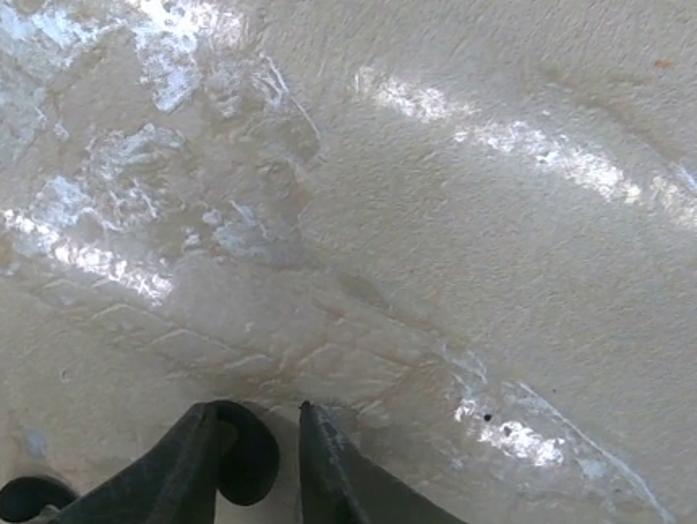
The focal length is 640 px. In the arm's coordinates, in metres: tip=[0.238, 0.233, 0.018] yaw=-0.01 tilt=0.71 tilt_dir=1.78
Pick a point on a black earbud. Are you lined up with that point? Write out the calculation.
Black earbud: pixel (250, 461)
Where the gripper would land if it went straight down: (263, 408)
Error right in the picture: about -0.003 m
Error up in the picture: about -0.013 m
Picture right, in the arm's axes = (cos(yaw), sin(yaw)) = (cos(-0.01), sin(-0.01)) = (1.000, -0.010)
Picture up, in the arm's axes = (-sin(yaw), cos(yaw)) = (0.010, 1.000)
Move = error right * picture right + error up * picture up = -0.003 * (1.000, -0.010) + (-0.013) * (0.010, 1.000) = (-0.003, -0.013) m
Target = tip + move = (0.238, 0.233) + (-0.003, -0.013) = (0.235, 0.220) m
Distance to move = sqrt((-0.003)^2 + (-0.013)^2) = 0.013 m
Lined up (within 0.02 m)? 0.013 < 0.02, so yes
